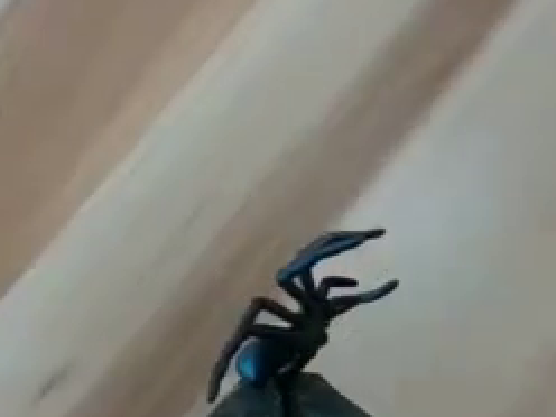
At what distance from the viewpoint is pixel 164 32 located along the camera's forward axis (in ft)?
0.539

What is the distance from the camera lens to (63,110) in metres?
0.158

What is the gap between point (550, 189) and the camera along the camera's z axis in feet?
0.534

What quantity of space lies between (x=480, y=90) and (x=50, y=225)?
3.87 inches

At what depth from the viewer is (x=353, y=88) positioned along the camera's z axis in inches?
6.49

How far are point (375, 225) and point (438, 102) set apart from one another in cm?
3.2

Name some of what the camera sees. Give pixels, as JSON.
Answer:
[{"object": "black spider trinket", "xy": [314, 292]}]

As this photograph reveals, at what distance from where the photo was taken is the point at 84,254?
150 mm

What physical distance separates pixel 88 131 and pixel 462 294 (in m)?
0.087

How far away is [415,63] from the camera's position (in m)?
0.168

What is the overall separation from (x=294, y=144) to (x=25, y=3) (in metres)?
0.068

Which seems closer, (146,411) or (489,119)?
(146,411)

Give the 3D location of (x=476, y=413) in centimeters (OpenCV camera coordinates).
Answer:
(4.1, 4.2, 14.9)

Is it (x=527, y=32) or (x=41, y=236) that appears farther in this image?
(x=527, y=32)

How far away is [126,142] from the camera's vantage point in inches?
6.19

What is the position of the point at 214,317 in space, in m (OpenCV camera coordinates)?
(-0.013, 0.023, 0.150)

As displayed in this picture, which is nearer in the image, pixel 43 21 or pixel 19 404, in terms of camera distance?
pixel 19 404

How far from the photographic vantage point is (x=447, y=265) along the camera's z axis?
0.514 feet
